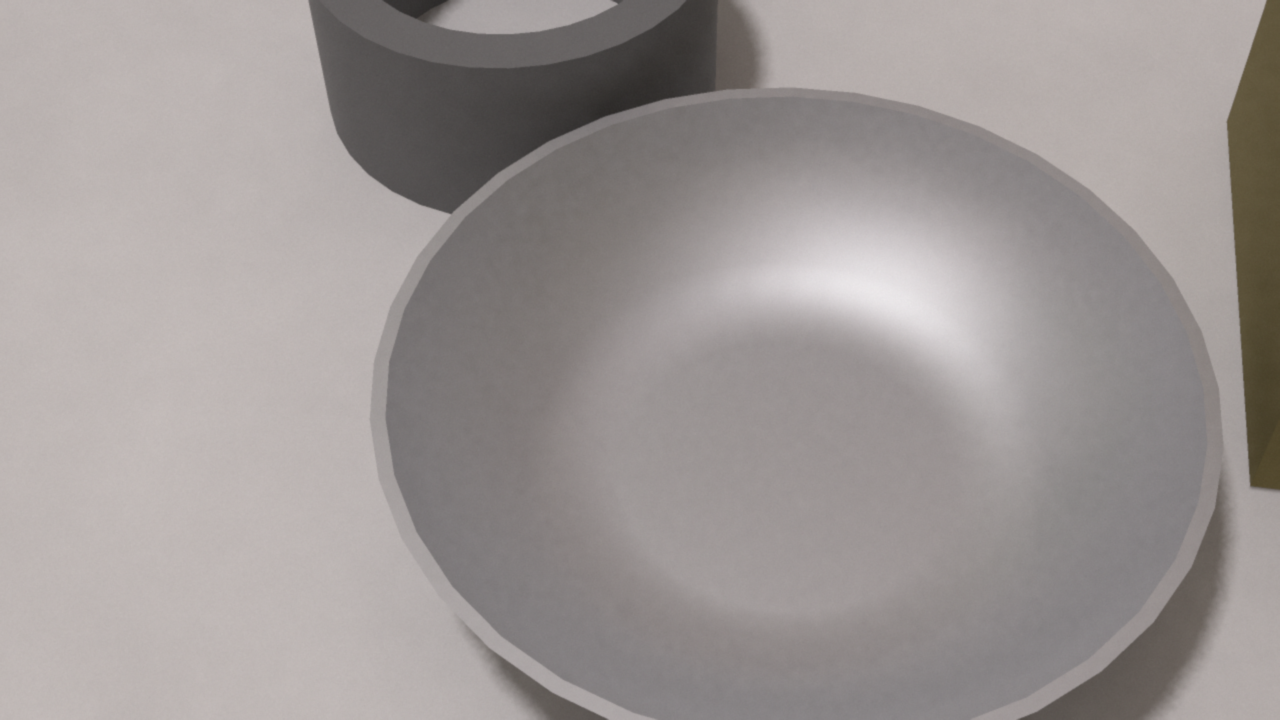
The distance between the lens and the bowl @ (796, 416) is 383 mm.
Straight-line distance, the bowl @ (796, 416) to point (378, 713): 108 mm.
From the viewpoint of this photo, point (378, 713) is 345 mm away.
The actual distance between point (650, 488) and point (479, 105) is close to 95 mm.
